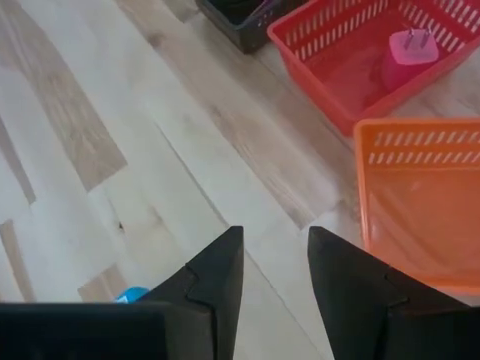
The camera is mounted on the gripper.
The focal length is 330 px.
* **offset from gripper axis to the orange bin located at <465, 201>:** 16.0 centimeters right / 4.6 centimeters down
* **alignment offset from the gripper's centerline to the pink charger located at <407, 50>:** 12.0 centimeters right / 6.4 centimeters up
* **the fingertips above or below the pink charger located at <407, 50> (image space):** below
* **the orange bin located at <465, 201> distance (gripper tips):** 21.4 centimeters
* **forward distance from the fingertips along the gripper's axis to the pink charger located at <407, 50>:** 18.9 centimeters
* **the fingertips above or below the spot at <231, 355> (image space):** above
